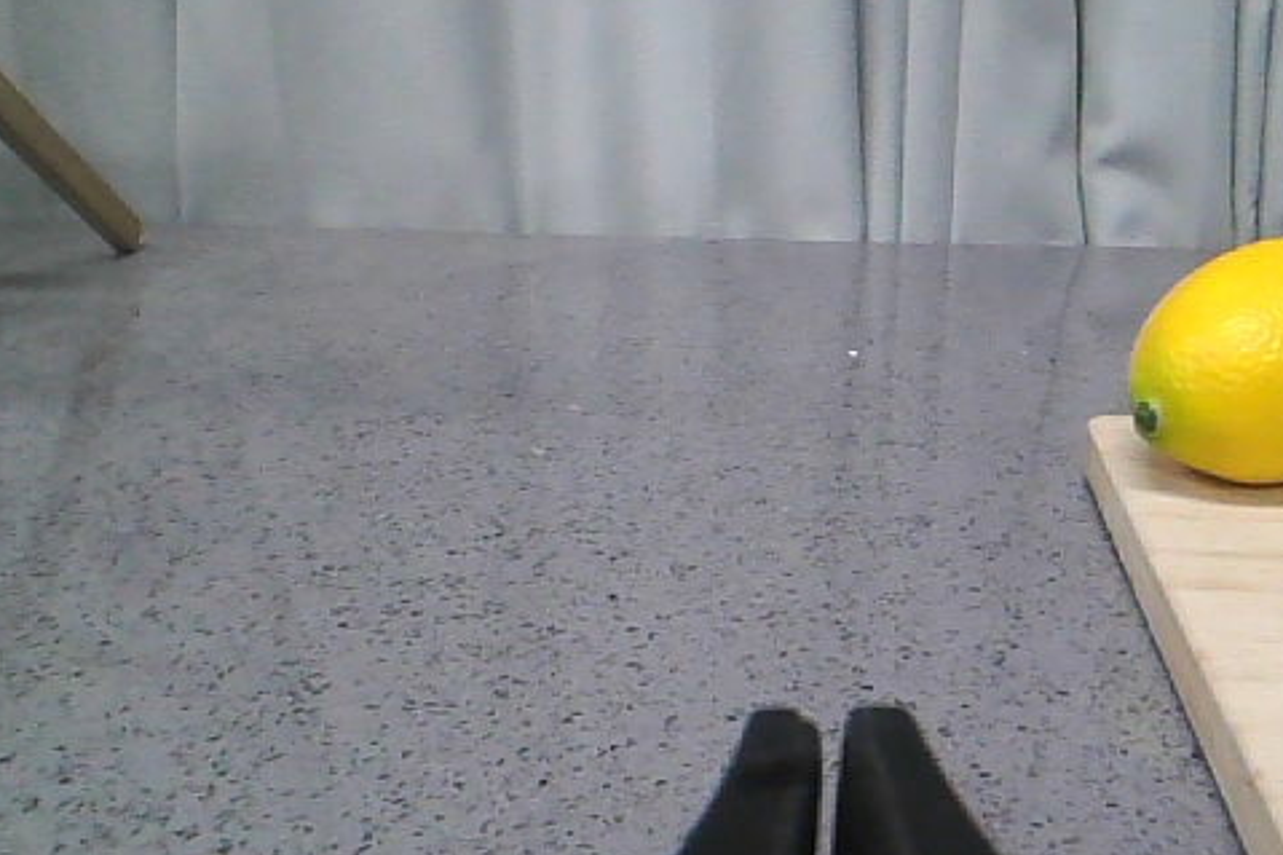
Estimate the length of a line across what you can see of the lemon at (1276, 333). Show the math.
Physical span ≈ 6.8 cm
Endpoints: (1276, 239), (1276, 483)
Apparent span = 483 − 239 = 244 px
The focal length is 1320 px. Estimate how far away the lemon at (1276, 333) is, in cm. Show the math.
Depth = focal length × physical span / apparent span = 1320 × 6.8 / 244 = 36.8 cm
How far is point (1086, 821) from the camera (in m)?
0.27
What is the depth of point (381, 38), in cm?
68.7
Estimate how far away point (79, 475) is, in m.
0.41
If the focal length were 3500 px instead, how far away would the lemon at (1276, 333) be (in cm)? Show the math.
Depth = focal length × physical span / apparent span = 3500 × 6.8 / 244 = 97.5 cm
